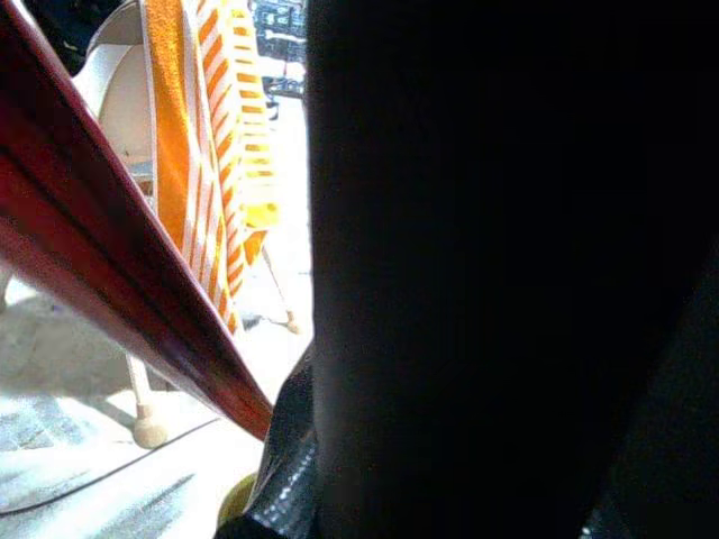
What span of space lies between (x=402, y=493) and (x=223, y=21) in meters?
1.003

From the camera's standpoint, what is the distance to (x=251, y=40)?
3.184 ft

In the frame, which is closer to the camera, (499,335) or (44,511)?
(499,335)

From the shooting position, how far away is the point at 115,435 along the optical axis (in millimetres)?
974

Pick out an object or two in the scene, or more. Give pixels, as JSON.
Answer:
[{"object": "red shaft", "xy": [125, 281]}]

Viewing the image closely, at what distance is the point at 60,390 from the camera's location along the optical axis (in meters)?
1.047

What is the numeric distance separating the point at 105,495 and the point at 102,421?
18.5 centimetres

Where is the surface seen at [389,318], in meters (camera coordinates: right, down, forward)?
(0.004, 0.007, 0.056)

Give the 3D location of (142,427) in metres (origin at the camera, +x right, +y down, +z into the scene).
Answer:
(-0.463, 0.353, 0.965)

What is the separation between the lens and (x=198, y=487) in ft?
2.983

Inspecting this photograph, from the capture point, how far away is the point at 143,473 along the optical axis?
912 millimetres

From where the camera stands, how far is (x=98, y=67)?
83.6cm

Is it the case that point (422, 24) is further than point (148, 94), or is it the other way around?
point (148, 94)

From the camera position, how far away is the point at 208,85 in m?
0.894

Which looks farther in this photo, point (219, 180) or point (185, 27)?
point (219, 180)

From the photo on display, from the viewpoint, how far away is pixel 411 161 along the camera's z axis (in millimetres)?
52

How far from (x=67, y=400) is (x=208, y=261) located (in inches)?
17.80

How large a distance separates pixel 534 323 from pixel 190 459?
41.88 inches
